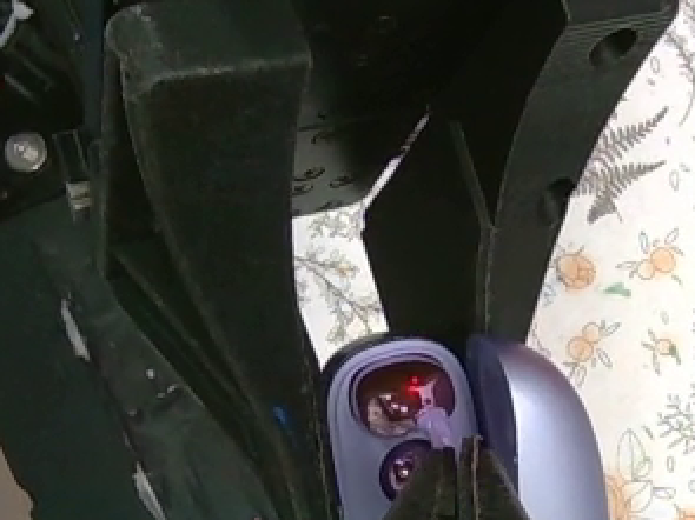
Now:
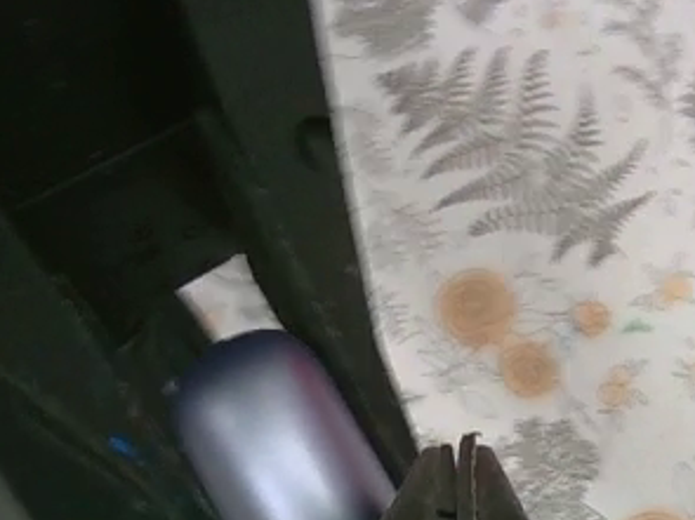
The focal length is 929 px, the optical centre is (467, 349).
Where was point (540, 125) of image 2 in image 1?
hidden
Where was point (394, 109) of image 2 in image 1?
hidden
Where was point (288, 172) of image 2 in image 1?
moved
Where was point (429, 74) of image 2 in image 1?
out of view
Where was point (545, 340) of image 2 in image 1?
hidden
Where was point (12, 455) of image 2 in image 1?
out of view
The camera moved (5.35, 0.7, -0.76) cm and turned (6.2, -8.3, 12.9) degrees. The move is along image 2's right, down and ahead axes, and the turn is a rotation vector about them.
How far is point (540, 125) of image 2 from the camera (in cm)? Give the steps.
Same point in image 1: hidden, so can't triangulate
Depth ≈ 47.6 cm
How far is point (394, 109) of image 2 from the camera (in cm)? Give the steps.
Same point in image 1: hidden, so can't triangulate
Depth ≈ 48.8 cm
